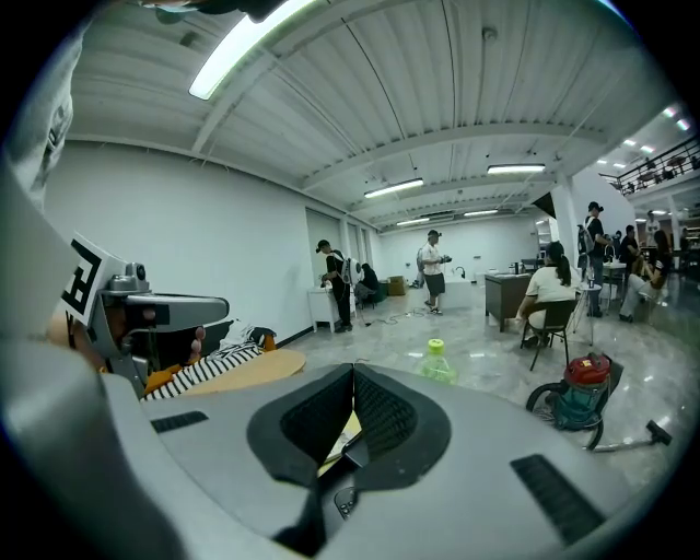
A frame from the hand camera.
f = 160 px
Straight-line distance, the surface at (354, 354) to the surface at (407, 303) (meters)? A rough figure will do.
Just about 2.64 m.

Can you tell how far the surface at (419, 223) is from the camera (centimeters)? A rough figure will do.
Looks like 496 cm.

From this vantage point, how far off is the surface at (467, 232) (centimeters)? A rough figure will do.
Depth: 462 cm.

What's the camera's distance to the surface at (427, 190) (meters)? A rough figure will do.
Estimated at 3.41 m.

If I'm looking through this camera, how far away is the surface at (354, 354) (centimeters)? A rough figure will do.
Roughly 202 cm.

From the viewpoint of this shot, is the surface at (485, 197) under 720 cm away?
yes

